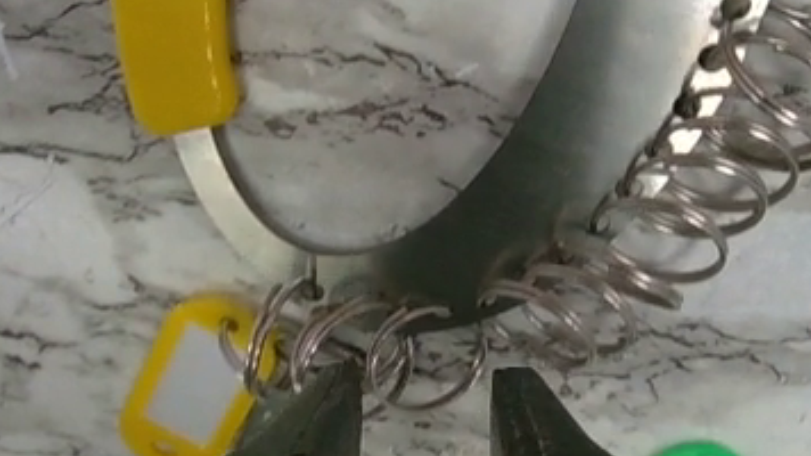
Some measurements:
If someone wants the gripper to back off from the yellow tag at pixel (185, 409), which way, right or left, should they move it in the camera's view?
A. right
B. left
=> A
I want to add a text label beside the yellow tag at pixel (185, 409) on its side facing the gripper. Should it go to the right or left of the yellow tag at pixel (185, 409)?
A. right
B. left
=> A
